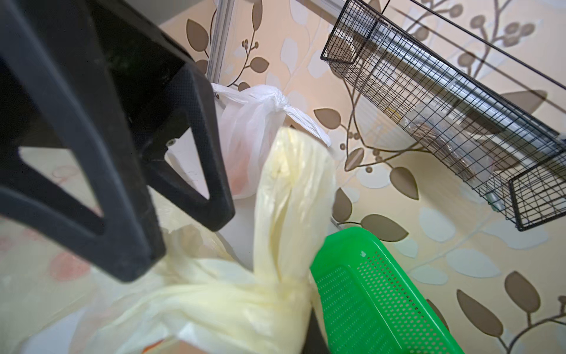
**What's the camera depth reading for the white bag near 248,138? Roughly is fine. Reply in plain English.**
17 in, roughly.

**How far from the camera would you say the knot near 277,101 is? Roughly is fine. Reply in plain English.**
About 18 in.

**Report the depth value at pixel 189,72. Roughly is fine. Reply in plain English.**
Depth: 4 in.

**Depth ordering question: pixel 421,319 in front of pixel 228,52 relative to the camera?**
Yes

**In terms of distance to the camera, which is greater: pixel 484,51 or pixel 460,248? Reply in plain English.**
Pixel 460,248 is farther.

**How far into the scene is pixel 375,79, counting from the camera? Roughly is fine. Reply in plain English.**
Its depth is about 17 in.

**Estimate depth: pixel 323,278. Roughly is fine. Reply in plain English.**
18 in from the camera.

